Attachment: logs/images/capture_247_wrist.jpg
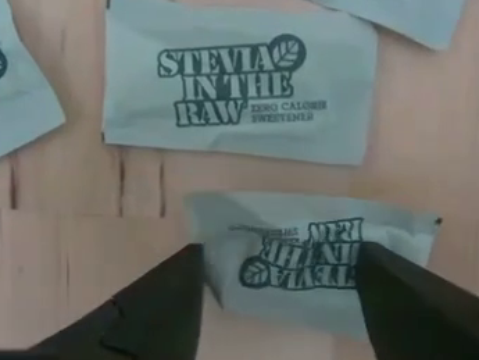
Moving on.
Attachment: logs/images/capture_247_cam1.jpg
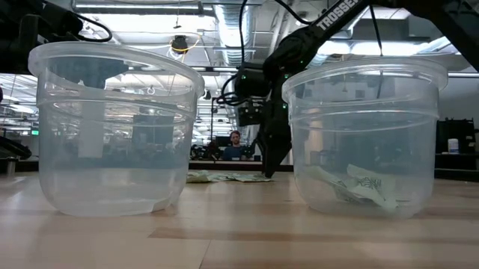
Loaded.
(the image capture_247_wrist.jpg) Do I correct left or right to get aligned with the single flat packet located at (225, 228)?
left
